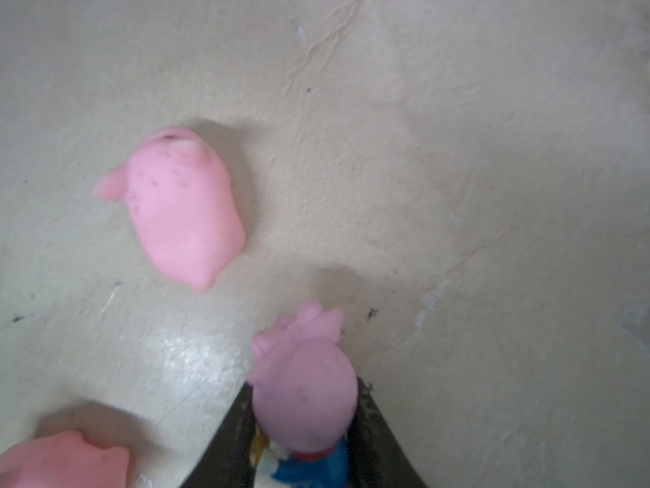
1. From the viewpoint of this shot, is the spot at pixel [194, 192] under 1.2 inches away?
no
2. Distance from the spot at pixel [299, 66] to the spot at pixel [528, 169]? A rough figure will do. Spell it out.
four inches
3. Tell me the distance from the viewpoint to the spot at pixel [299, 66]. A rough figure will do. Spell it out.
four inches
4. If I'm looking through this camera, how far away is the spot at pixel [306, 128]? A rough figure will do. Spell it out.
four inches
